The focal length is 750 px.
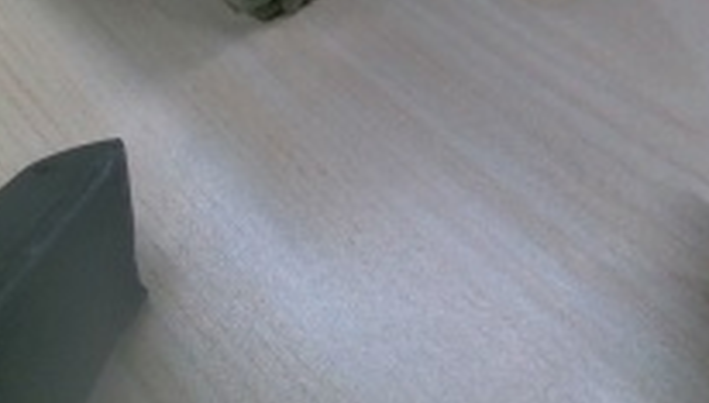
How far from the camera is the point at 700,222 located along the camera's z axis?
11.4cm

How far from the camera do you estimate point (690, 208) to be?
114 mm

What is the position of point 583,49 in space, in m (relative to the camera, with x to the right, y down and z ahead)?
(0.039, -0.026, 0.126)

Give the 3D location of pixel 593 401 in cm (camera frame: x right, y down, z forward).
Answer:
(3.3, 2.7, 10.5)

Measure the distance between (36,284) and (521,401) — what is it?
0.066 metres

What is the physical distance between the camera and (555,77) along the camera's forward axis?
0.408ft

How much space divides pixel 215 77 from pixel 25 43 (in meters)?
0.036

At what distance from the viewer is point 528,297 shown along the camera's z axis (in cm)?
11.1

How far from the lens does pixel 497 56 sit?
0.127 meters

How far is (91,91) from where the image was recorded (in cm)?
13.0

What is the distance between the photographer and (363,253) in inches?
4.50

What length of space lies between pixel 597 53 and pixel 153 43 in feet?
0.254

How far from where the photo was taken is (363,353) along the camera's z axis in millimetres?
109

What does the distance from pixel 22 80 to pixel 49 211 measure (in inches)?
2.57

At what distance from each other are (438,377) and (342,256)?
2.2 cm

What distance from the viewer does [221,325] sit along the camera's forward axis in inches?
4.38

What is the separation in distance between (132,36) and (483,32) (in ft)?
0.204

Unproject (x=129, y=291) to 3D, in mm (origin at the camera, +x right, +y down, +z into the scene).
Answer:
(-31, 12, 107)
